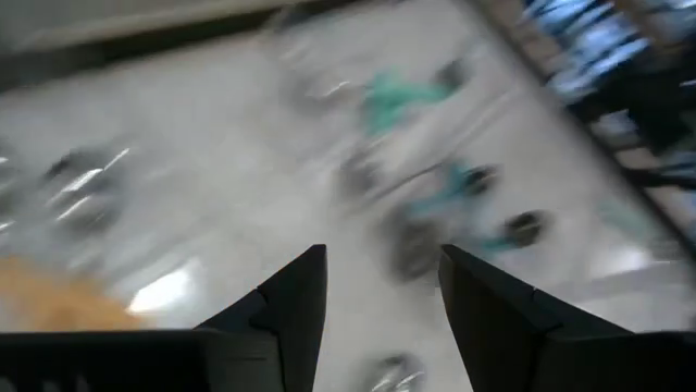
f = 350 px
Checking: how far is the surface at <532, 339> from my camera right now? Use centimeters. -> 6.0 cm
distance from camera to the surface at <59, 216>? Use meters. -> 0.228 m
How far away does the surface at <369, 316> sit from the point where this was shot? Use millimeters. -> 301 mm
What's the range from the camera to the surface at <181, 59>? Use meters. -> 0.324 m
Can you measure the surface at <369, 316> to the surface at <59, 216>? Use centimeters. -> 23.6 cm
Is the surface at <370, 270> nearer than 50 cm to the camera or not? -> Yes
